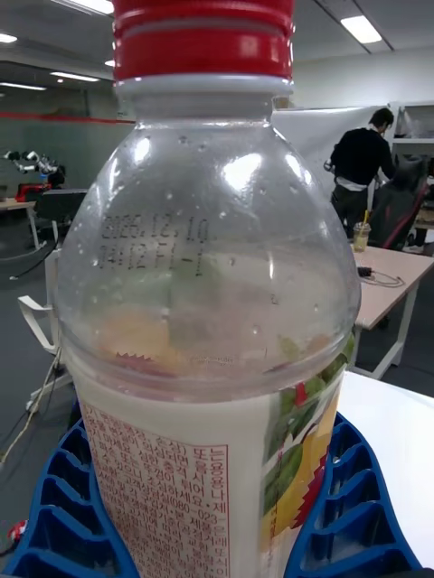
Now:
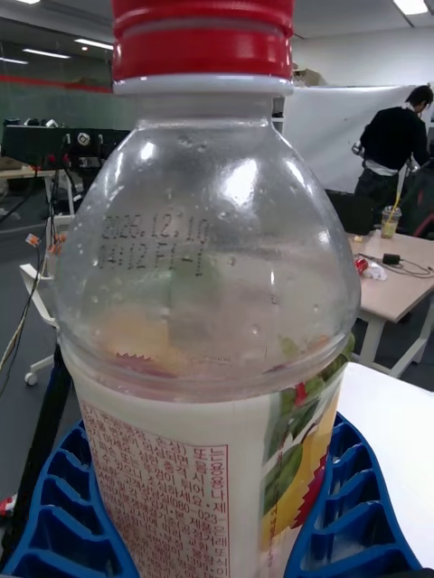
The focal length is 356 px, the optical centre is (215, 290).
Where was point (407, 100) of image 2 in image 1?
[370, 122]
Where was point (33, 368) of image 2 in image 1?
[33, 396]
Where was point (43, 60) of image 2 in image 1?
[20, 93]
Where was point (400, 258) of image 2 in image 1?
[371, 270]
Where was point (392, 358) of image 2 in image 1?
[372, 363]
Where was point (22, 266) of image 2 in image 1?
[20, 298]
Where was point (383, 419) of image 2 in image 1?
[360, 411]
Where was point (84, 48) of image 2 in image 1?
[60, 80]
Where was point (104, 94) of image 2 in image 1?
[81, 123]
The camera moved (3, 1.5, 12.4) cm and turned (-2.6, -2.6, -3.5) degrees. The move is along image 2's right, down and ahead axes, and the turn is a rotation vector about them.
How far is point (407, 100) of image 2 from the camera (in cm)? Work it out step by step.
In image 1: (370, 122)
Lens distortion: small
With the camera's turn undone = (370, 122) rotated by (2.6, 2.6, 3.5) degrees = (404, 109)
Parallax in y = 109 - 100 = 9 px, too small to triangulate
Depth ~ 325.7 cm
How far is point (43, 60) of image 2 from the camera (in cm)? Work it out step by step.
In image 1: (20, 93)
Lens distortion: small
With the camera's turn undone = (20, 93) rotated by (2.6, 2.6, 3.5) degrees = (48, 65)
Parallax in x = 48 - 43 = 5 px, too small to triangulate
Depth ~ 603.9 cm
